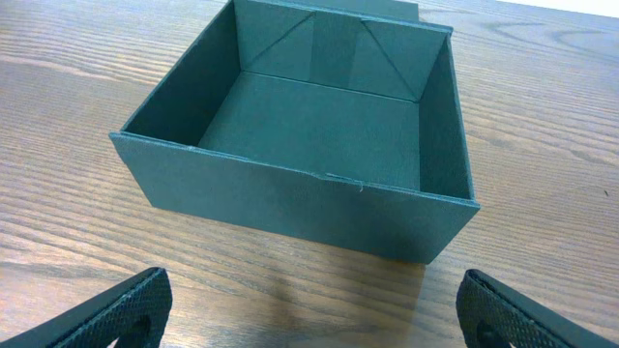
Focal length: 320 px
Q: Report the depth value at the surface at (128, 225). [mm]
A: 224
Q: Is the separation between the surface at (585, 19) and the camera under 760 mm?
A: Yes
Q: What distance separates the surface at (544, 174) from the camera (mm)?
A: 278
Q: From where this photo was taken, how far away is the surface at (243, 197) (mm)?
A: 194
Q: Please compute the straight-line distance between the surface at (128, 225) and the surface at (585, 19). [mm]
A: 663
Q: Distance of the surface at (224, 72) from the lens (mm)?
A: 296
